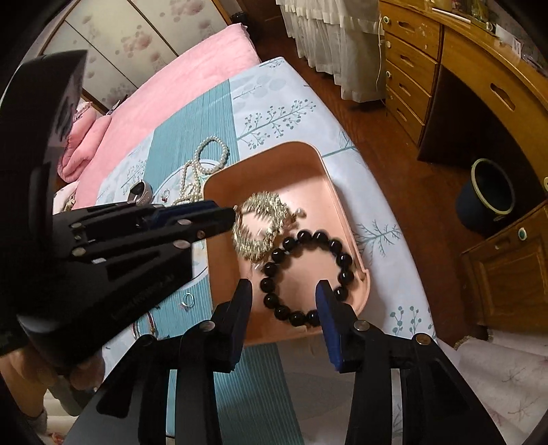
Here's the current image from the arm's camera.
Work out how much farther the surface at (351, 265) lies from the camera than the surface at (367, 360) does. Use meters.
Approx. 0.119 m.
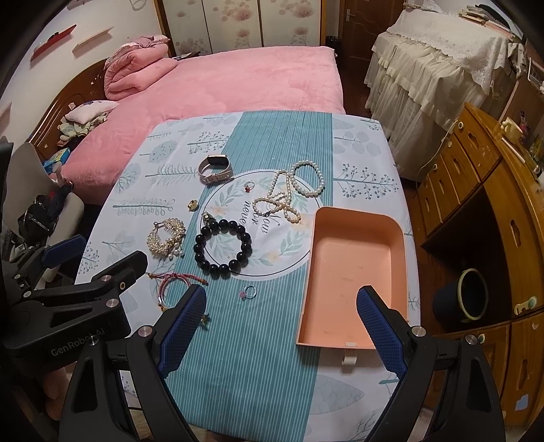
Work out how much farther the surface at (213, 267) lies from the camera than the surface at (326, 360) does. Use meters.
Approx. 0.056 m.
